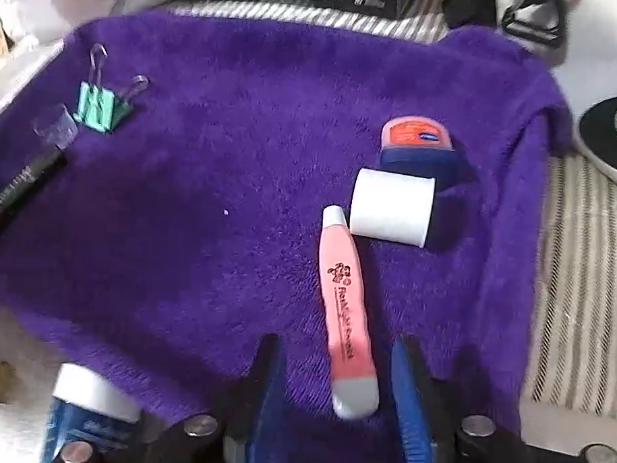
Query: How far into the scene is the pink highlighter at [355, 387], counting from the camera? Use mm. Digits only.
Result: 137
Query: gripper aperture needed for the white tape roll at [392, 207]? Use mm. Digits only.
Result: 31
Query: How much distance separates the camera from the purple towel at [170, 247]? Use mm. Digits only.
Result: 181
